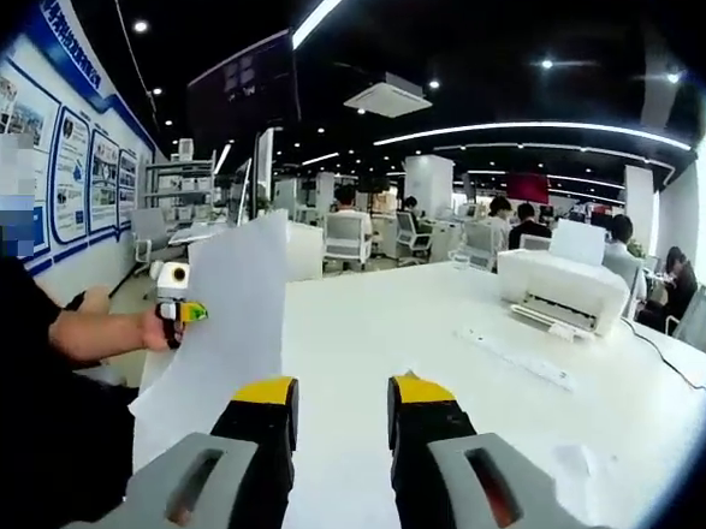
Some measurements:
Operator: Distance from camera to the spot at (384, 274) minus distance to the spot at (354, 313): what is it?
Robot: By about 0.31 m.
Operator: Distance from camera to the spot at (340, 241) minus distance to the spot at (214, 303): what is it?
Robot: By about 2.40 m.
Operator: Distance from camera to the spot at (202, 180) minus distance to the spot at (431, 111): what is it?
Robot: By about 0.63 m.
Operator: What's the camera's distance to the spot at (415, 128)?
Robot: Around 4.31 m.
